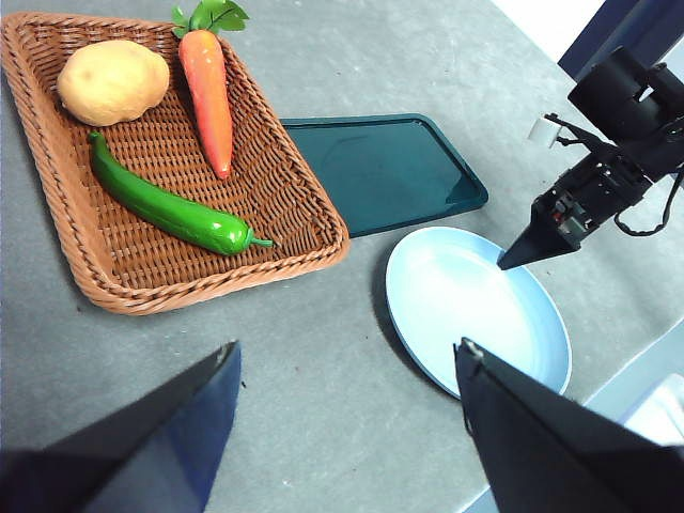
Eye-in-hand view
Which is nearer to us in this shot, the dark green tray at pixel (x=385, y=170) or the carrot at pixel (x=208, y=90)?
The carrot.
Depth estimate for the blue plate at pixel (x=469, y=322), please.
47.3 cm.
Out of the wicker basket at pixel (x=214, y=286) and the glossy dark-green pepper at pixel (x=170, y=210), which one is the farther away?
The glossy dark-green pepper.
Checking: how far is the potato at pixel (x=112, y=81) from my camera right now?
38.5 cm.
